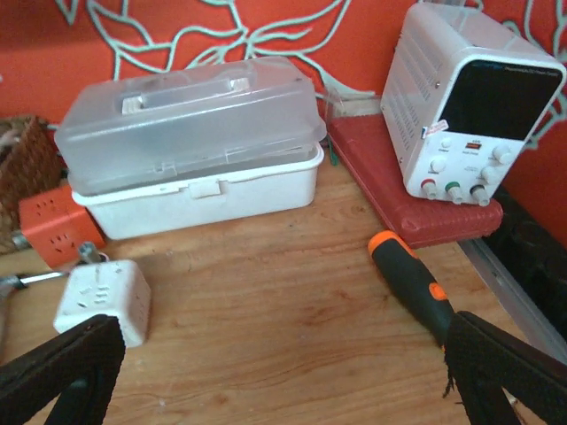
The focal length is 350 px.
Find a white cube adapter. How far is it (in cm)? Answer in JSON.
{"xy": [111, 288], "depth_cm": 28.1}
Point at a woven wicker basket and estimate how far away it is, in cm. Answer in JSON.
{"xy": [30, 170], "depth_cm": 41.0}
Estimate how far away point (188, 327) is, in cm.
31.5
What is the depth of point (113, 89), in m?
0.378
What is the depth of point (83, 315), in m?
0.264
